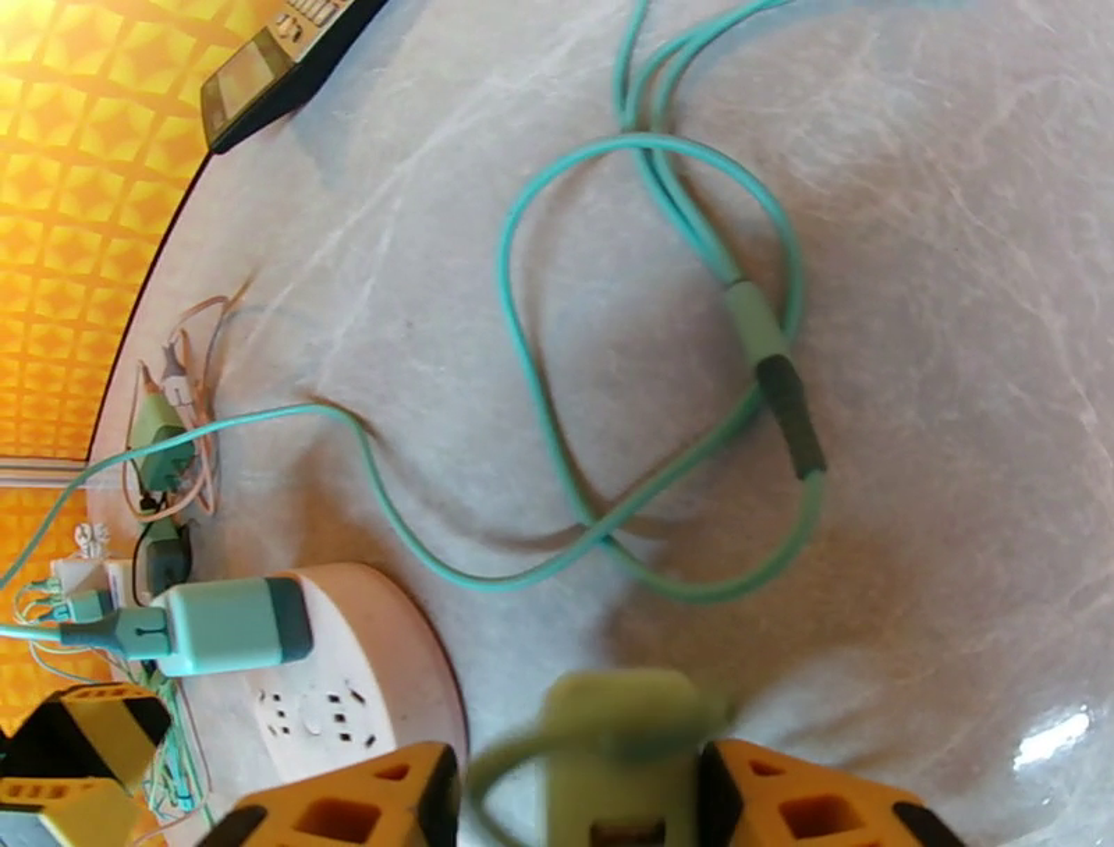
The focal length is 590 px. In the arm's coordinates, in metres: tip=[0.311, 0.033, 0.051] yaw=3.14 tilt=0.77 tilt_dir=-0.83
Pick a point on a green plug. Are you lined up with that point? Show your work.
Green plug: pixel (625, 732)
Where the gripper would land if it went straight down: (588, 747)
Error right in the picture ≈ 0.007 m
Error up in the picture ≈ 0.005 m
Picture right, in the arm's axes = (cos(yaw), sin(yaw)) = (cos(3.14), sin(3.14)) = (-1.000, 0.002)
Picture up, in the arm's axes = (-sin(yaw), cos(yaw)) = (-0.002, -1.000)
Move = error right × picture right + error up × picture up = 0.007 × (-1.000, 0.002) + 0.005 × (-0.002, -1.000) = (-0.007, -0.005) m
New position = tip + move = (0.311, 0.033) + (-0.007, -0.005) = (0.304, 0.028) m
Distance to move = √((-0.007)² + (-0.005)²) = 0.009 m
Lined up (within 0.02 m)? 0.009 < 0.02, so yes
